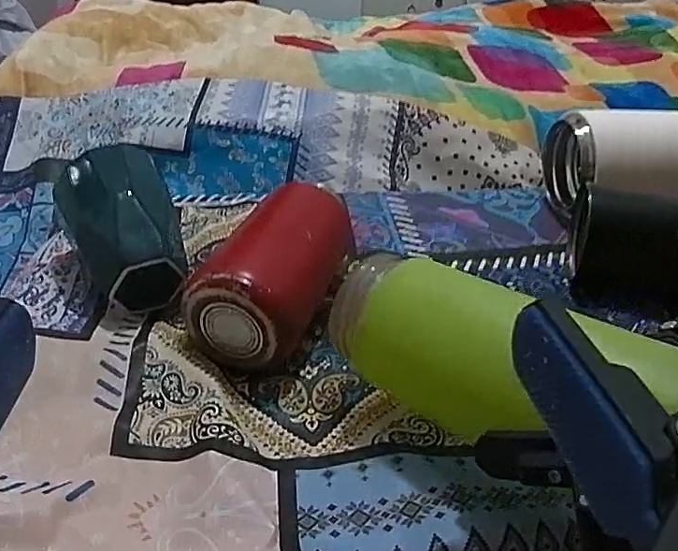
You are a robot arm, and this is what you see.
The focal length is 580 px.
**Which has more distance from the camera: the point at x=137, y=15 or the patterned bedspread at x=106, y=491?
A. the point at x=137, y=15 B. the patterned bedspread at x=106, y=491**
A

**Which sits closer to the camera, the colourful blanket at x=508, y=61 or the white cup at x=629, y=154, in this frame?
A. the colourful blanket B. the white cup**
B

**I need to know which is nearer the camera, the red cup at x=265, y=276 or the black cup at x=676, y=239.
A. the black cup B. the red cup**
B

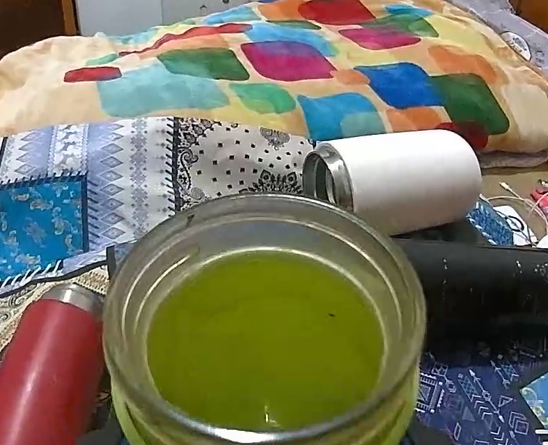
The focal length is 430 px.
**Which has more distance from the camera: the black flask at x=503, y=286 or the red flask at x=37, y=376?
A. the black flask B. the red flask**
A

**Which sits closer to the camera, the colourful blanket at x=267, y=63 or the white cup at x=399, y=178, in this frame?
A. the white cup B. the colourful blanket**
A

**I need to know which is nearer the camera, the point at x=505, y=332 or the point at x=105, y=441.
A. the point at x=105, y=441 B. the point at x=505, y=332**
A

